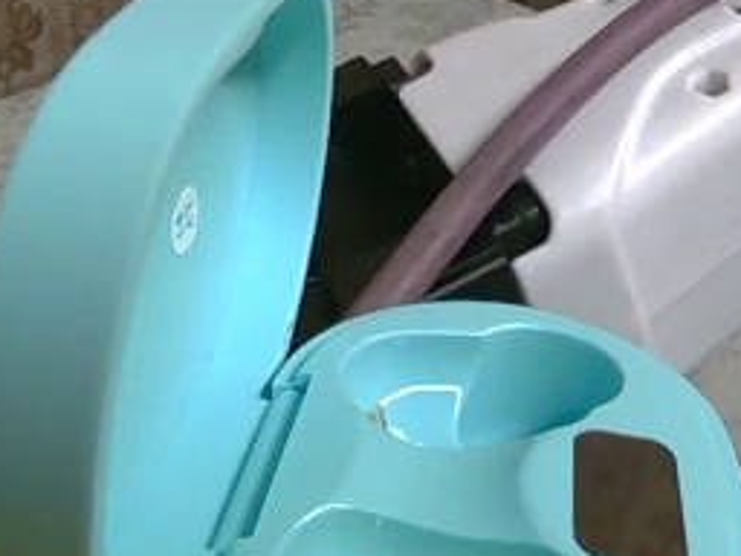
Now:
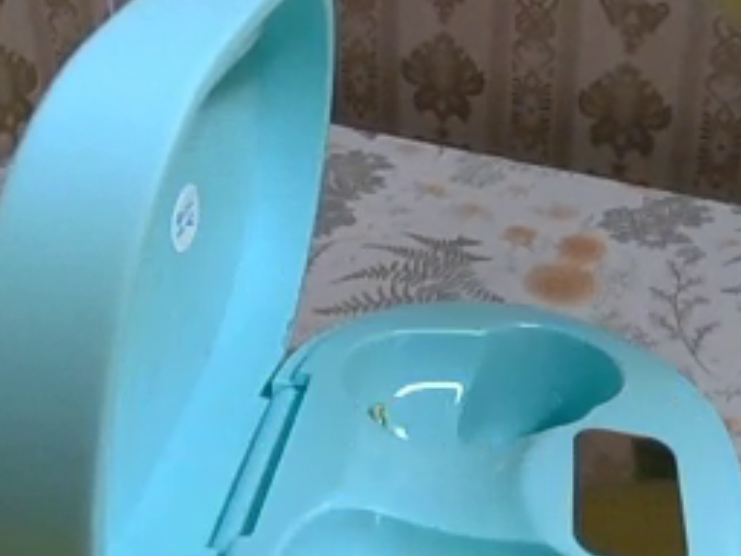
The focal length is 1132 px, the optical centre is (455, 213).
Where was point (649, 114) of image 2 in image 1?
out of view
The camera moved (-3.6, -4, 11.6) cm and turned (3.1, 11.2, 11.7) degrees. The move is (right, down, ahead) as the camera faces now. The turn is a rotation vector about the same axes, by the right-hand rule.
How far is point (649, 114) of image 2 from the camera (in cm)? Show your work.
Same point in image 1: out of view, so can't triangulate
Depth ≈ 79.5 cm
